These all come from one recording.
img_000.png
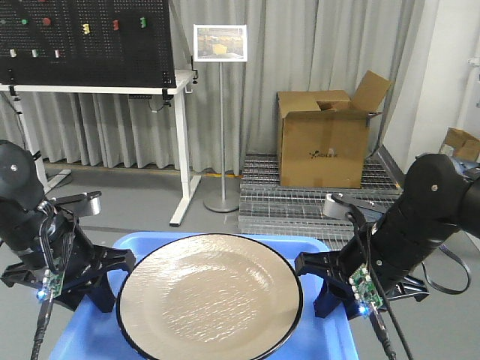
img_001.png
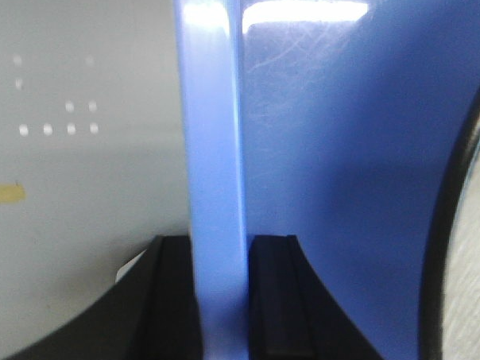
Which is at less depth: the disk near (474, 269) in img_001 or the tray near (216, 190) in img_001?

The tray

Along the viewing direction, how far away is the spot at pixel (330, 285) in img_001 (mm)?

157 millimetres

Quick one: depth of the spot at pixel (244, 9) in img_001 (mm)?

128 millimetres

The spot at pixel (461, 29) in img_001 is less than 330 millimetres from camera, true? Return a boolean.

True

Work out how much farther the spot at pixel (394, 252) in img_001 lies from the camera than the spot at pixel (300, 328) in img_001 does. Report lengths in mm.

85 millimetres

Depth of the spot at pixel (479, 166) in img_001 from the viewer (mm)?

139 millimetres

